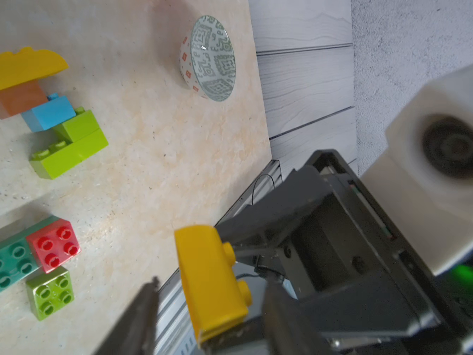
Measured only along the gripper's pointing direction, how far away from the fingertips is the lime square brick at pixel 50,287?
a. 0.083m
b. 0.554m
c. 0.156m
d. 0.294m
a.
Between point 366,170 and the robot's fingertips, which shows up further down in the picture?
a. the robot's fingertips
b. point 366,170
a.
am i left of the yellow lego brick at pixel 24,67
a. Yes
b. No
b.
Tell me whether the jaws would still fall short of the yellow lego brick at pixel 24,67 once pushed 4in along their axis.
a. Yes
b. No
a.
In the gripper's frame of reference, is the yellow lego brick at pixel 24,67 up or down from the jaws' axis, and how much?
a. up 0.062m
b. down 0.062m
a.
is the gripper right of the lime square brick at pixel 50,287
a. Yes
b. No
a.
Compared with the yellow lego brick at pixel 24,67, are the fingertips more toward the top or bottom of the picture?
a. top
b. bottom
b.
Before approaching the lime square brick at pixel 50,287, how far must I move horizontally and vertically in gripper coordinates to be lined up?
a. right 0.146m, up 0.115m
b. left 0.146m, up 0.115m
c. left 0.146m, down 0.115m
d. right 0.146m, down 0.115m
c.
